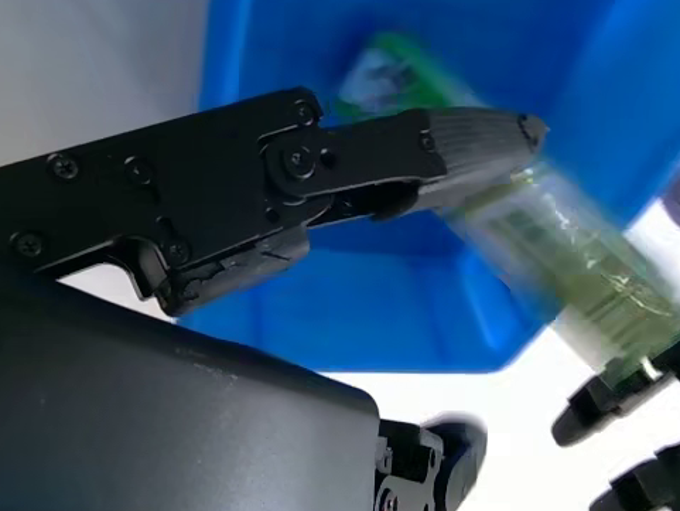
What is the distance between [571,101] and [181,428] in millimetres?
246

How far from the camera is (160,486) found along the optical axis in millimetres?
64

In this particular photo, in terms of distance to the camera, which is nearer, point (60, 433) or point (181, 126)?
point (60, 433)

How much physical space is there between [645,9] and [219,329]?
0.222 meters

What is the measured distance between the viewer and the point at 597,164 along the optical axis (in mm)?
245

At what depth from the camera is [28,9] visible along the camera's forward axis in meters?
0.194

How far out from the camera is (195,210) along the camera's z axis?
0.263ft

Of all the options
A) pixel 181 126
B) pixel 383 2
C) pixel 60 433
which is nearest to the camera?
pixel 60 433

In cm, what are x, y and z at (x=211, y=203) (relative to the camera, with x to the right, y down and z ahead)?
(-1.9, -0.8, 8.2)

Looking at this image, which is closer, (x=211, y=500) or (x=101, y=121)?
(x=211, y=500)

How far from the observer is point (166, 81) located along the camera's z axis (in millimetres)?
220

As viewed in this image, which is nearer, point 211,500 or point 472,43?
point 211,500

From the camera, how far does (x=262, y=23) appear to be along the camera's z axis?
0.213 metres

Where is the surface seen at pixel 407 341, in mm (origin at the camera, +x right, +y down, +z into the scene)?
(34, 44, 282)

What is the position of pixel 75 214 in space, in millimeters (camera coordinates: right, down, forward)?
(-35, -5, 72)

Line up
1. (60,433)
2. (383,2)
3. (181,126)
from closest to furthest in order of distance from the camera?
(60,433), (181,126), (383,2)

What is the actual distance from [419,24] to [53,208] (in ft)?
0.623

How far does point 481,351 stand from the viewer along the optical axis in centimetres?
29.7

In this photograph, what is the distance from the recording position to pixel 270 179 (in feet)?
0.282

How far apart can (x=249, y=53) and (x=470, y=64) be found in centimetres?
9.5

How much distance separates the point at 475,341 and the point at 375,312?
60 millimetres

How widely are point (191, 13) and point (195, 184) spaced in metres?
0.150

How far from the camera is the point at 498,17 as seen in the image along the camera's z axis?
0.755 ft
